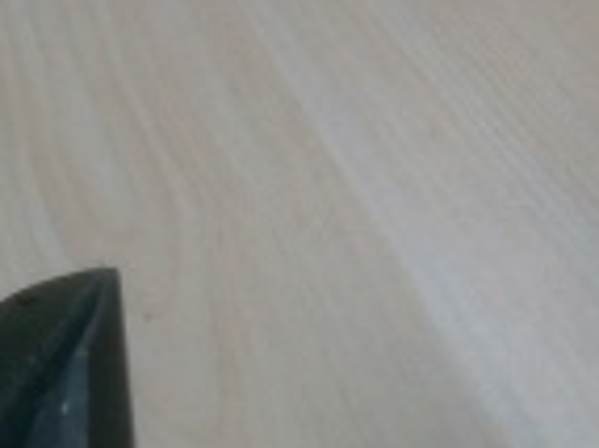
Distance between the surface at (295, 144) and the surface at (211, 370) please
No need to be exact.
Approximately 2 inches
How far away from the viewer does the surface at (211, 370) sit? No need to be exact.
Approximately 7 inches
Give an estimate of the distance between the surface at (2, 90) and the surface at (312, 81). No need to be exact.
Approximately 3 inches
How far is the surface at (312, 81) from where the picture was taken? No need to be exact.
Approximately 9 inches
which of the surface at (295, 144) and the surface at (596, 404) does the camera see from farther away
The surface at (295, 144)
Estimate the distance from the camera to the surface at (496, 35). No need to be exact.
Approximately 8 inches
